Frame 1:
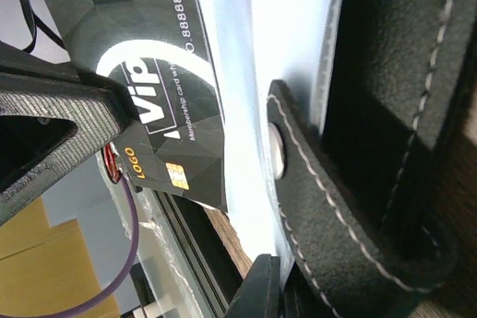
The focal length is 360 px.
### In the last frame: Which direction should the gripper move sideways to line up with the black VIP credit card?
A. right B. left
B. left

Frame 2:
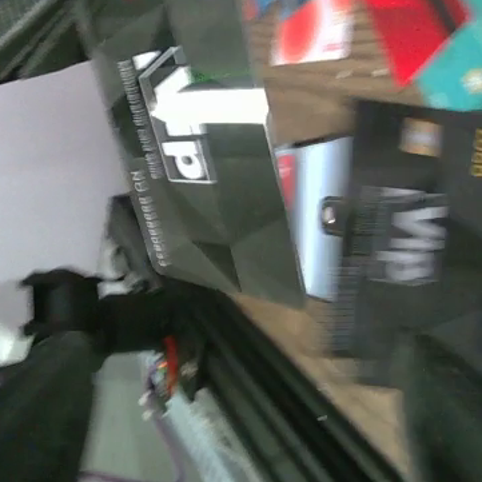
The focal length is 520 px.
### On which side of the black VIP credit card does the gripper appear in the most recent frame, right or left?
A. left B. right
B. right

